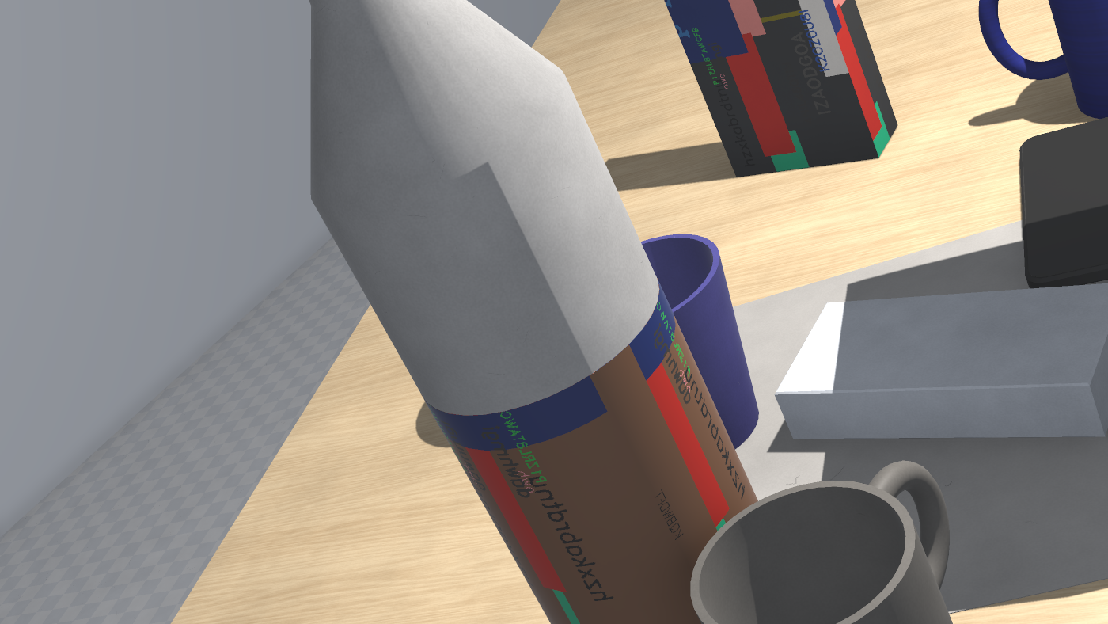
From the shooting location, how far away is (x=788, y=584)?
0.503 meters

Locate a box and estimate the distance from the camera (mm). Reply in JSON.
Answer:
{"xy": [954, 367], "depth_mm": 598}

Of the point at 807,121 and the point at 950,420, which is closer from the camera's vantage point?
the point at 950,420

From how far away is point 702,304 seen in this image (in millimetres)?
621

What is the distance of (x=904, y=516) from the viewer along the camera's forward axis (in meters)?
0.454

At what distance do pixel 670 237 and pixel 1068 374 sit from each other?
0.189 metres

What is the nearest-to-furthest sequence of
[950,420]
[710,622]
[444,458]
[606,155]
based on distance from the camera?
1. [710,622]
2. [950,420]
3. [444,458]
4. [606,155]

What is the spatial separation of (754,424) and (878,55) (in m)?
0.387

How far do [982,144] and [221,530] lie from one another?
74.64 inches

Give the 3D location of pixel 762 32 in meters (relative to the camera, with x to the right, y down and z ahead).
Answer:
(0.118, -0.157, 0.824)

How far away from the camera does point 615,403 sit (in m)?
0.459

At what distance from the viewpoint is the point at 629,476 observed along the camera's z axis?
0.470m

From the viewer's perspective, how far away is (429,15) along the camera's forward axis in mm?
423

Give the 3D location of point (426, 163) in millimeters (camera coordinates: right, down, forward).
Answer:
(-37, -42, 418)

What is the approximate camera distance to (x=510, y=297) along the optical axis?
43.6cm

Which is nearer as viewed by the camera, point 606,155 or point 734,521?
point 734,521

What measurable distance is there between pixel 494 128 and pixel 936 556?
223 millimetres

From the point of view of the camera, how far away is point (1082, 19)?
0.742 m
